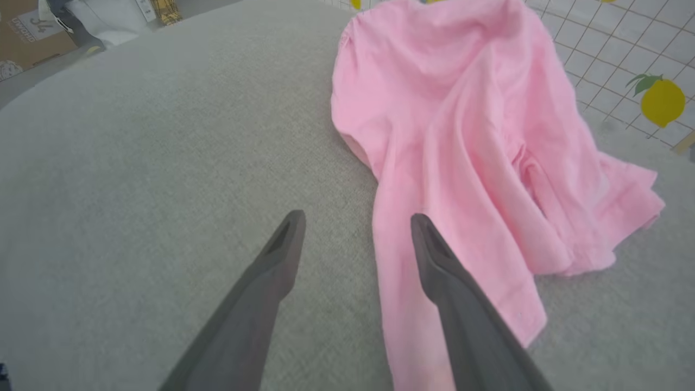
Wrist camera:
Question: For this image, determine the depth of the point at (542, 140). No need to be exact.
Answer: ~14 cm

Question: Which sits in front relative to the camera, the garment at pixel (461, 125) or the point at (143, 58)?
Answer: The garment at pixel (461, 125)

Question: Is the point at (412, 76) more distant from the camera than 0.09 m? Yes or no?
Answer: Yes

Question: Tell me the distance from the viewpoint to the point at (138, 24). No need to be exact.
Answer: ~106 cm

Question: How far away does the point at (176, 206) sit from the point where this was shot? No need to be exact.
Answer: ~19 cm

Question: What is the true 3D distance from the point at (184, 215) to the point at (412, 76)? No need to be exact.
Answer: ~19 cm

